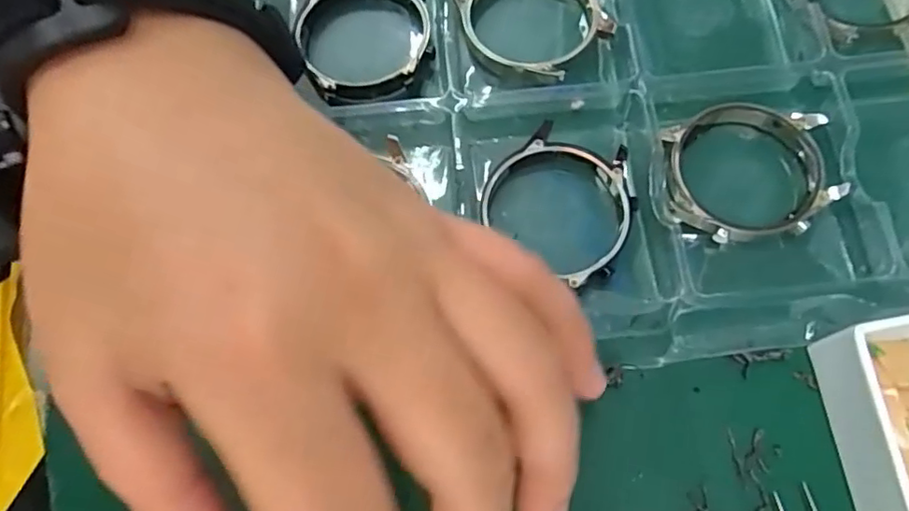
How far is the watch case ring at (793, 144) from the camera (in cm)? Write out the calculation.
Edges: (665, 185), (851, 186)
True size ≈ 5.9 cm
Size in the image = √((851 - 665)² + (186 - 185)²) = 186 px
Focal length ≈ 580 px
Distance = focal length × true size / size in the image = 580 × 5.9 / 186 = 18.4 cm
